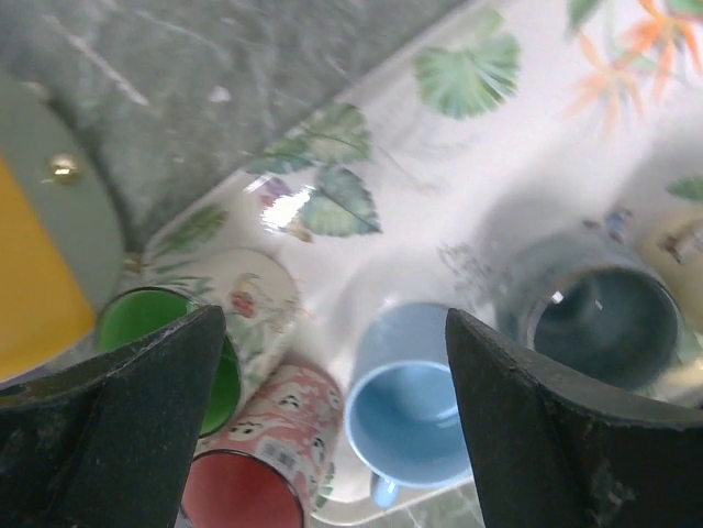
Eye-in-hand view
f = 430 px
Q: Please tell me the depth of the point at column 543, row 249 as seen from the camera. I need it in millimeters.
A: 267 millimeters
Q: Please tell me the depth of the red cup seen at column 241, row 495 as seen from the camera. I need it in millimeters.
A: 262 millimeters
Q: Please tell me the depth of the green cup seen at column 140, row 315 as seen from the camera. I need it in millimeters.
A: 277 millimeters
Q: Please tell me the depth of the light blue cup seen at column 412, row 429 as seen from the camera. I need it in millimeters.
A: 322 millimeters
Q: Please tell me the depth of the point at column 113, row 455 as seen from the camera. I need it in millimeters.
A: 85 millimeters
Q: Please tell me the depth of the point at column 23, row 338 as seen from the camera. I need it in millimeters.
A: 237 millimeters
